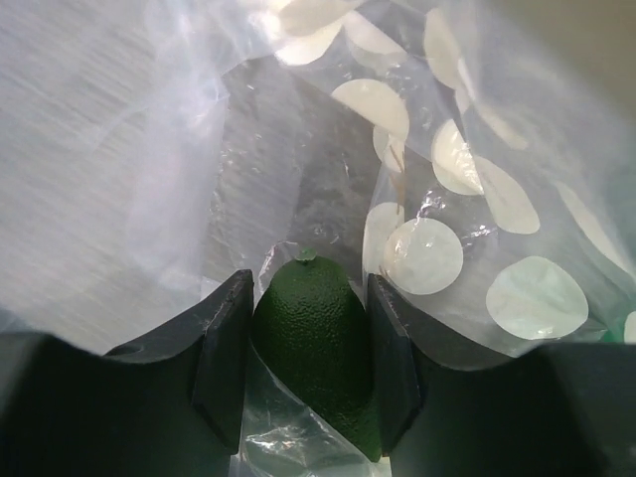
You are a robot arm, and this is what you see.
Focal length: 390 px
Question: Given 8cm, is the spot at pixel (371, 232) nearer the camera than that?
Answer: no

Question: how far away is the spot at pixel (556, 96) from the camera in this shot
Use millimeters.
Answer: 142mm

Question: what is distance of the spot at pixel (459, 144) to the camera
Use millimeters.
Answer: 147mm

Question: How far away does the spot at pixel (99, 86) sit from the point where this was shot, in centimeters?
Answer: 17.2cm

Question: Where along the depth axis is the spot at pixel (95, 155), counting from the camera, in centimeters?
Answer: 17.9cm

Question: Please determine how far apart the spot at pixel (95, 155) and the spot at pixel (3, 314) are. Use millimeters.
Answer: 110mm

